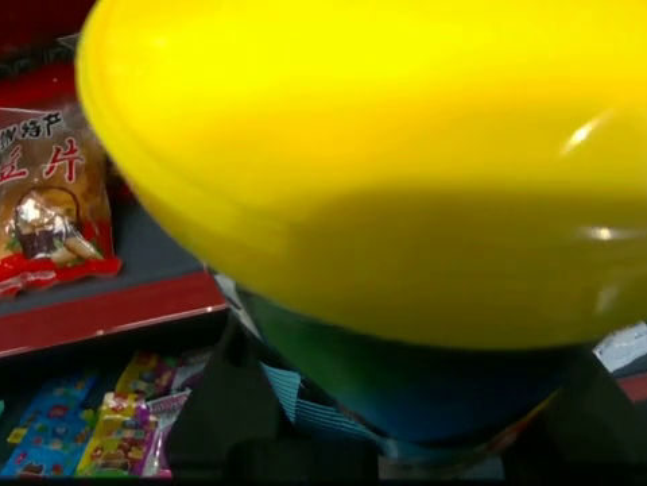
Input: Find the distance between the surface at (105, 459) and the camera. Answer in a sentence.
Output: It's roughly 73.4cm from the lens.
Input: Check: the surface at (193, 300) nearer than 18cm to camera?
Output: no
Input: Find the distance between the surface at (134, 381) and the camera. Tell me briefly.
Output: 85.2cm, roughly.
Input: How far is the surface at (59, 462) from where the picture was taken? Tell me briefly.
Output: About 75.9cm from the camera.
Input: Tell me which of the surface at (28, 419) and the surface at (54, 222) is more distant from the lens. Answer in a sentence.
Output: It's the surface at (28, 419).
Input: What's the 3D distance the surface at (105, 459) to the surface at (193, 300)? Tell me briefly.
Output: Roughly 48.7cm in a straight line.
